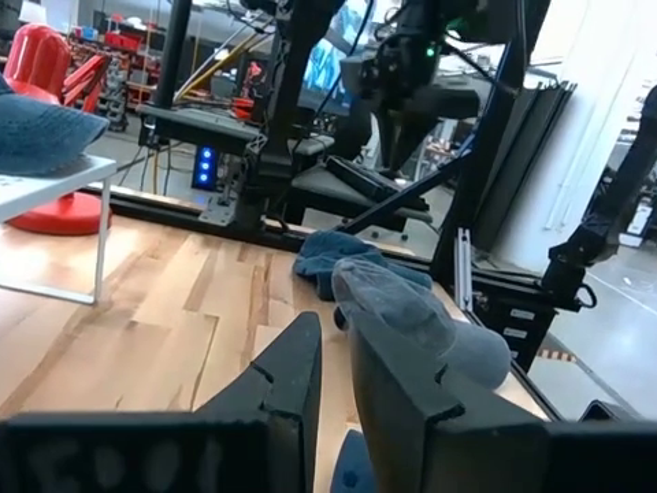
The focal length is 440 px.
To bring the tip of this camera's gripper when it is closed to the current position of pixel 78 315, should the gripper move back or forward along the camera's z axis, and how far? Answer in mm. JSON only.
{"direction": "forward", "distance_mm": 283}

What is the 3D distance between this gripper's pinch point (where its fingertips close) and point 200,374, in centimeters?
28.5

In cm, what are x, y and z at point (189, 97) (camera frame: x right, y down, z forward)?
(-38.2, -40.7, 118.8)

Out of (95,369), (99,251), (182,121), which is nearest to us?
(95,369)

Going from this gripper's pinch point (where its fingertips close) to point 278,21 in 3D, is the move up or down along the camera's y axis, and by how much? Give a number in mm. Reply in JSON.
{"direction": "up", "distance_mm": 348}

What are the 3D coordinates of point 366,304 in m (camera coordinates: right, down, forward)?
(0.037, 0.059, 0.453)

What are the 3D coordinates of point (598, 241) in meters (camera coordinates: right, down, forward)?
(0.460, -0.008, 0.790)

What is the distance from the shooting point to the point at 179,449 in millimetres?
34

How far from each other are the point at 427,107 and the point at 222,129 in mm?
551

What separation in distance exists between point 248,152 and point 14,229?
351 mm

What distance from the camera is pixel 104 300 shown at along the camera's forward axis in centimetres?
43.2

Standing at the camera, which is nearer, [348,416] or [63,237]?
[348,416]

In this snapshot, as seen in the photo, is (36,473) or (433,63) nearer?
(36,473)

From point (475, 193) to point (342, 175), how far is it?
443mm

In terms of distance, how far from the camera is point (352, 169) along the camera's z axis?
1.148 metres

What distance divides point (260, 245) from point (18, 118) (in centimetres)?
40.8

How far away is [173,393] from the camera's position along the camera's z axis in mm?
328

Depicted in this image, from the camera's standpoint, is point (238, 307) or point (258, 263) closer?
point (238, 307)

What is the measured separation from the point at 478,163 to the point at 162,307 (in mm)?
570

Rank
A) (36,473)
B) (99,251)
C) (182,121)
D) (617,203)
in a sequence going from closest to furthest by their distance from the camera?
1. (36,473)
2. (99,251)
3. (617,203)
4. (182,121)

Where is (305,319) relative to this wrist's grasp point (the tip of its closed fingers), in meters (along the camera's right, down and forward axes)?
(-0.007, -0.004, -0.012)

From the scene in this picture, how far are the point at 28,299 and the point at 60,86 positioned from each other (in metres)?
0.245

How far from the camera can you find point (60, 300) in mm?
411

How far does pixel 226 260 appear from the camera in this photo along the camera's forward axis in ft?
2.004

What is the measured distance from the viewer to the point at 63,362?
1.087ft

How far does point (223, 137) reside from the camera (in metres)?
0.953

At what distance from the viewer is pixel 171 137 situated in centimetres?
99.4
